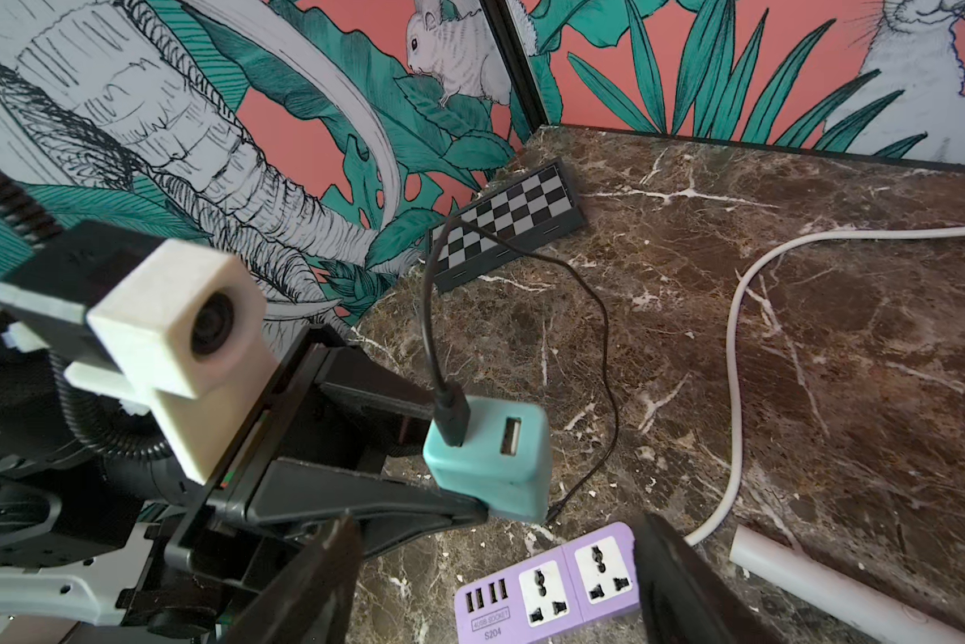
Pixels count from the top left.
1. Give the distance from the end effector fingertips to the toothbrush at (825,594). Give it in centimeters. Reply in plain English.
Something like 27.2 cm.
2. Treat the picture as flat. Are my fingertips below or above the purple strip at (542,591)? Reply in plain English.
The fingertips appear above the purple strip at (542,591) in the picture.
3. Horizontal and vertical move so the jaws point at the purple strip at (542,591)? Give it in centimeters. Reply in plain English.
3.7 cm right and 22.2 cm down should do it.
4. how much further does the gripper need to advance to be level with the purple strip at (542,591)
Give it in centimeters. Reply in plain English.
Around 11.1 cm forward.
